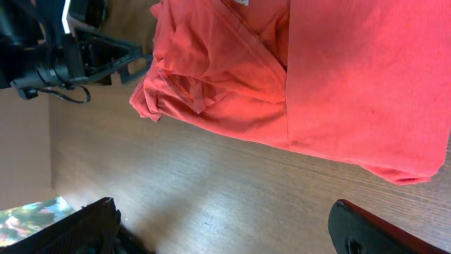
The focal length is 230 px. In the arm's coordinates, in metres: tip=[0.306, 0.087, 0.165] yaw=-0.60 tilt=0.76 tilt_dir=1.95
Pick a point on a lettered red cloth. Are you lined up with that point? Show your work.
Lettered red cloth: at (332, 92)
Going straight down, the gripper lands at: (325, 158)
Offset right in the picture ~ 0.007 m
Offset up in the picture ~ 0.063 m
Picture right, in the arm's axes = (cos(yaw), sin(yaw)) = (cos(-0.60), sin(-0.60)) = (0.825, -0.565)
Picture up, in the arm's axes = (-sin(yaw), cos(yaw)) = (0.565, 0.825)
Move = offset right * picture right + offset up * picture up = 0.007 * (0.825, -0.565) + 0.063 * (0.565, 0.825) = (0.041, 0.048) m
Goal = tip + move = (0.306, 0.087) + (0.041, 0.048) = (0.347, 0.135) m
Length of the move = sqrt(0.041**2 + 0.048**2) = 0.063 m
Lined up (within 0.02 m)? 0.063 >= 0.02, so no
